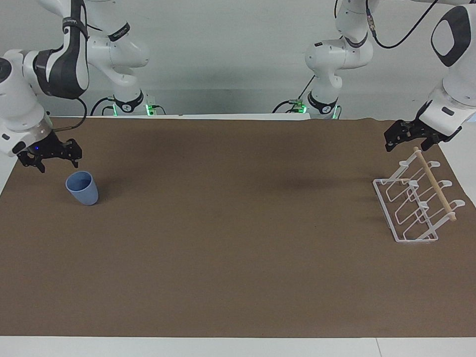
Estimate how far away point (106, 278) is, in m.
0.864
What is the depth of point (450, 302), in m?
0.844
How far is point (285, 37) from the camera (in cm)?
162.4
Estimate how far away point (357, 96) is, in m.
1.958
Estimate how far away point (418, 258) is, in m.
0.917
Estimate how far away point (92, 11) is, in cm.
97.5
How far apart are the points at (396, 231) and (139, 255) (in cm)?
79.7
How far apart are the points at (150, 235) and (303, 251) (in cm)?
47.1
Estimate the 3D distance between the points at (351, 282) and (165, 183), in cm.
65.6
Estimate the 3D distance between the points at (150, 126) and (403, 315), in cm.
103.9
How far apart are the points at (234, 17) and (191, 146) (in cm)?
80.0
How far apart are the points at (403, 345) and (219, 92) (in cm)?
156.5
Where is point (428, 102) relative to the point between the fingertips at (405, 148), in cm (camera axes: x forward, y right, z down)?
-18.0, -6.3, -7.1
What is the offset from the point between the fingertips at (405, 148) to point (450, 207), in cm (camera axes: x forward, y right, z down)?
5.2, 15.2, 15.3
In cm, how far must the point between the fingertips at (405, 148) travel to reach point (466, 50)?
28.5
